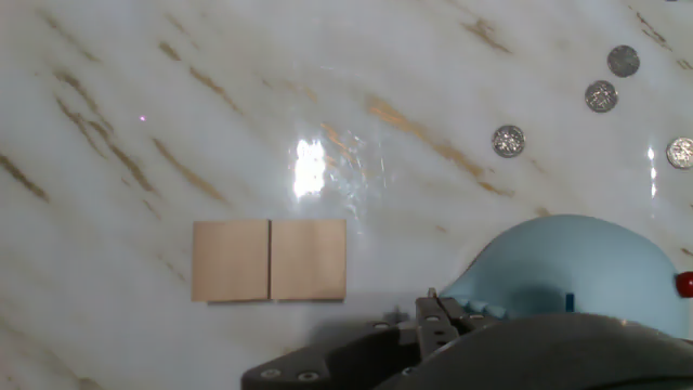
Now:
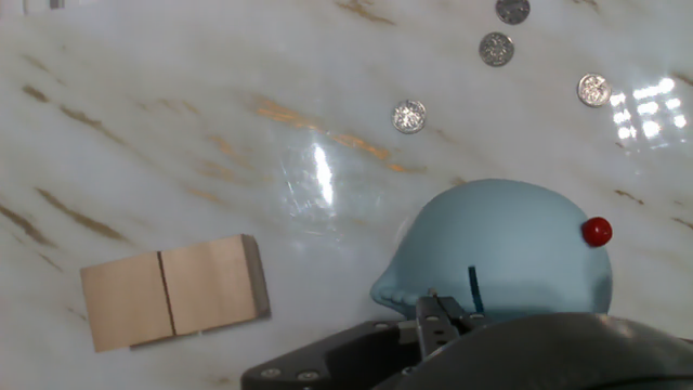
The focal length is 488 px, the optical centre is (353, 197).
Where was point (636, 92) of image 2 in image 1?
out of view
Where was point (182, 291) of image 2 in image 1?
[283, 261]
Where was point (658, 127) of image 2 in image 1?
out of view
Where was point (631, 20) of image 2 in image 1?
out of view
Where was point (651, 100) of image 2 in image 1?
out of view
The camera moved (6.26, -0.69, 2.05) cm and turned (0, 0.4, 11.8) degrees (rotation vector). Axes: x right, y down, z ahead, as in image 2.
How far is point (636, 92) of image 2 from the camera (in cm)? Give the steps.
Match in image 1: out of view, so can't triangulate
Estimated depth: about 35.5 cm
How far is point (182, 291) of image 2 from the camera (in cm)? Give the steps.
Match in image 1: (283, 261)
Lens distortion: small
With the camera's turn undone = (283, 261) rotated by (0, -0.4, -11.8) degrees = (294, 274)
Parallax in x = 294 - 182 = 112 px
Pixels from centre = 294 - 353 = -59 px
Depth = (focal length * move right - pixels from centre * move ahead) / parallax = (488 * 6.26 - (-59) * 2.05) / 112 = (3054.88 - (-120.95)) / 112 = 3175.83 / 112 = 28.4 cm
